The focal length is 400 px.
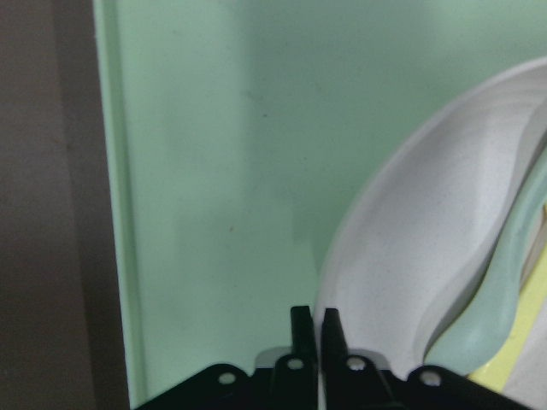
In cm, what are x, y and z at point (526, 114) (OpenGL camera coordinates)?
(10.0, 3.7, -16.2)

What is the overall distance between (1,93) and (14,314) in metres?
0.10

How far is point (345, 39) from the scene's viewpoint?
0.19 m

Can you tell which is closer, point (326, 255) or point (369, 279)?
point (369, 279)

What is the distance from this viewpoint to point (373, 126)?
20.5 cm

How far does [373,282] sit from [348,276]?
13 millimetres

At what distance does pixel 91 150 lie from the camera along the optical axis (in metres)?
0.17

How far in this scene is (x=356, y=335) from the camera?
0.18 m

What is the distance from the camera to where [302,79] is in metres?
0.19

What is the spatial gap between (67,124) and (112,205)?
0.129 feet

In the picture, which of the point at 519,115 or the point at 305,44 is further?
the point at 305,44

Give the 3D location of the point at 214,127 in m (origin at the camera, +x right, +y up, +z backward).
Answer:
(-0.031, 0.036, -0.186)

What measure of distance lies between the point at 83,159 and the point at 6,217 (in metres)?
0.04

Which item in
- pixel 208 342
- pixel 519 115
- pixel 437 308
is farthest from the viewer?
pixel 208 342

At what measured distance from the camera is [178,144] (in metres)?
0.18

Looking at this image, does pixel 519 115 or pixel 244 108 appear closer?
pixel 519 115

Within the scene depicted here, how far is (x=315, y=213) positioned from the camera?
0.683ft

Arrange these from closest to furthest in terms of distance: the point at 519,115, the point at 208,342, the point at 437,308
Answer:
the point at 519,115
the point at 437,308
the point at 208,342

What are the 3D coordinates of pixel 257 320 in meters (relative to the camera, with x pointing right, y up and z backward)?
(-0.012, -0.063, -0.215)

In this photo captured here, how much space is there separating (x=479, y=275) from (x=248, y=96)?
135 millimetres

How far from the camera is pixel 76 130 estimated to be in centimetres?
17.2

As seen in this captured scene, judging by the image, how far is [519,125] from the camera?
16.3 centimetres

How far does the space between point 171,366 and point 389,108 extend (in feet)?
0.57
